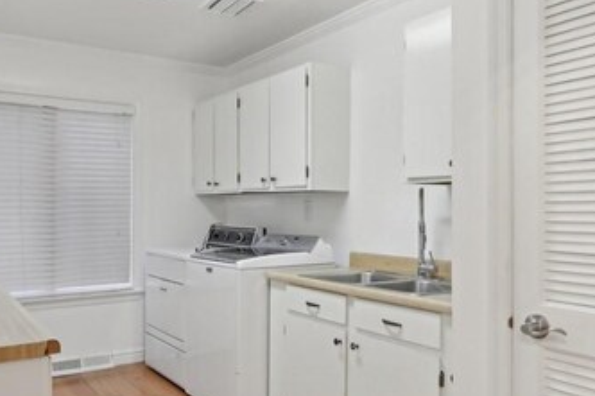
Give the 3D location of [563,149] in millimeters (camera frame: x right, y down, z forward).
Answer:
(718, -131, 1548)

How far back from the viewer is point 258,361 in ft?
10.4

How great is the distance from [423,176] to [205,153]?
7.58ft

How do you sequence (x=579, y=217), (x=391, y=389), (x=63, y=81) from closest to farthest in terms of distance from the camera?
1. (x=579, y=217)
2. (x=391, y=389)
3. (x=63, y=81)

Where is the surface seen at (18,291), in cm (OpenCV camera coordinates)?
(-203, 68, 389)

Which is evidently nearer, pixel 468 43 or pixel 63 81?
pixel 468 43

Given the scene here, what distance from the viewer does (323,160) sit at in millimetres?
3422

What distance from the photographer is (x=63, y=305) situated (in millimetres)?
3998

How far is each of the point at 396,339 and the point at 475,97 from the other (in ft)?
3.66

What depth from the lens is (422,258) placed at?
9.37 ft

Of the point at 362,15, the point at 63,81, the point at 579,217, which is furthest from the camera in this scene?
the point at 63,81

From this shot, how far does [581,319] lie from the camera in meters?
1.50

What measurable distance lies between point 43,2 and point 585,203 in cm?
307

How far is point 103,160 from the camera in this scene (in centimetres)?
424

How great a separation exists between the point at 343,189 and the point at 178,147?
5.72 ft

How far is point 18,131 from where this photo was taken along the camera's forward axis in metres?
3.89

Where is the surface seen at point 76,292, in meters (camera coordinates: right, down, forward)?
(-1.68, 0.72, 4.06)

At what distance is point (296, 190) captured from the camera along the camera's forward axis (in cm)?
351

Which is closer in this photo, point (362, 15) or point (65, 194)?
point (362, 15)

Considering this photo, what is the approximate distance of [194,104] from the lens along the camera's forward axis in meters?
4.68

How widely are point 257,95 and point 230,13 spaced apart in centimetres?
61

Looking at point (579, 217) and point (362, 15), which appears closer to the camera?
point (579, 217)

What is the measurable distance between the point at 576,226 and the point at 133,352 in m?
3.64
